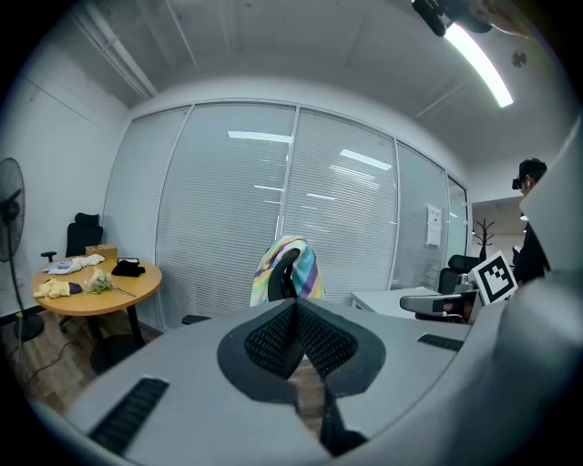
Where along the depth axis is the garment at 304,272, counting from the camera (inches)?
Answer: 13.1in
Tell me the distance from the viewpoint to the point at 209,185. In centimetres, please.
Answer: 95.9cm
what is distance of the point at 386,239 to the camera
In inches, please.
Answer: 44.0in
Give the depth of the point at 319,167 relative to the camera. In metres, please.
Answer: 1.058m
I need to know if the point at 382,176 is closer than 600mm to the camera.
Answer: No
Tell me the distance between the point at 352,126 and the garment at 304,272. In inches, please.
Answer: 59.5in
